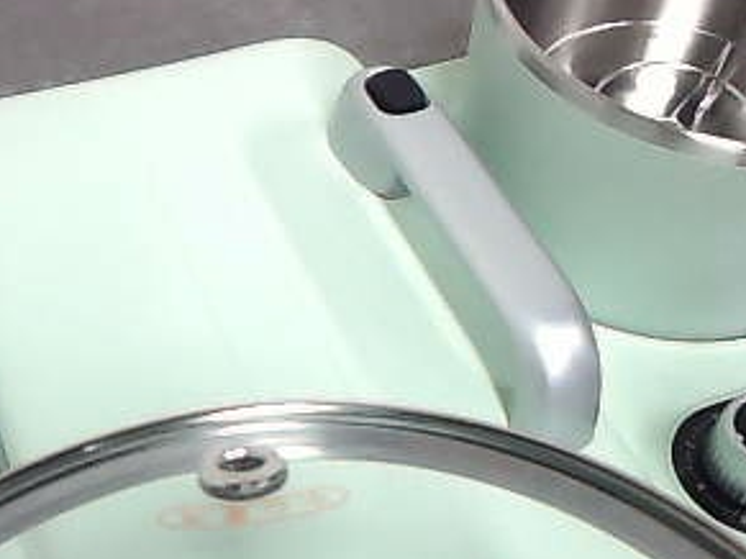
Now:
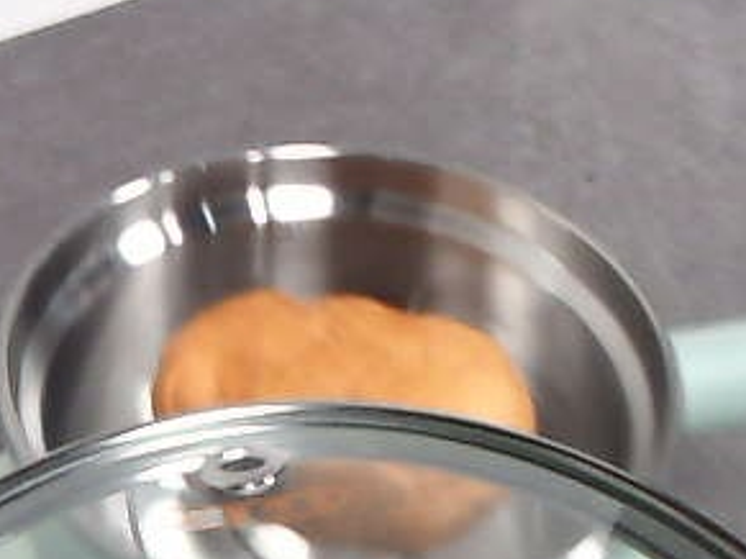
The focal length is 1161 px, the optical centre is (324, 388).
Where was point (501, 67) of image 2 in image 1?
out of view
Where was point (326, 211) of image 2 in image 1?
out of view
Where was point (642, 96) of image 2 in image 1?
out of view
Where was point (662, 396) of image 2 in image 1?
out of view
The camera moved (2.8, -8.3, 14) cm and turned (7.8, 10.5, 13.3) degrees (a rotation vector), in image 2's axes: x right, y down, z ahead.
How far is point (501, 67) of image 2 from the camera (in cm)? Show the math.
In image 1: out of view, so can't triangulate
Depth by eye ≈ 64.2 cm
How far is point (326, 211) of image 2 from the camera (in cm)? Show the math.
In image 1: out of view, so can't triangulate
Depth by eye ≈ 32.7 cm
